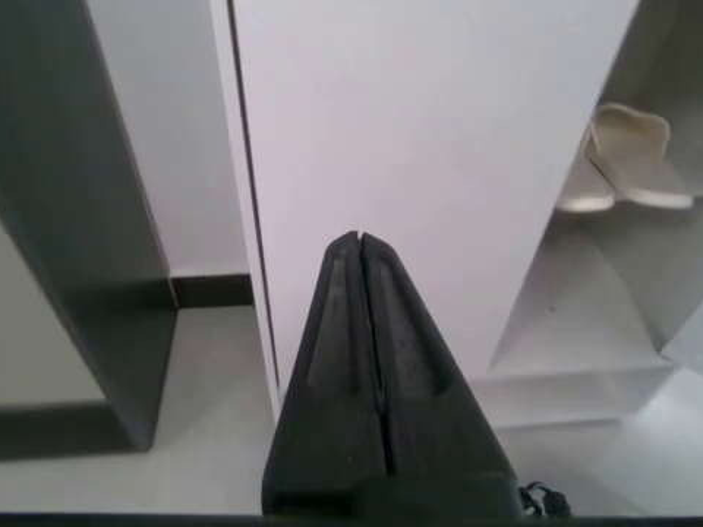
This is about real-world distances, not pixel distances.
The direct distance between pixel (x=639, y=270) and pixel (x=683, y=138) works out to 17.2 centimeters.
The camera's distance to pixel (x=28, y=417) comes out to 58.6 centimeters.
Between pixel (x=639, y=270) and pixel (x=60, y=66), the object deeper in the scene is pixel (x=639, y=270).
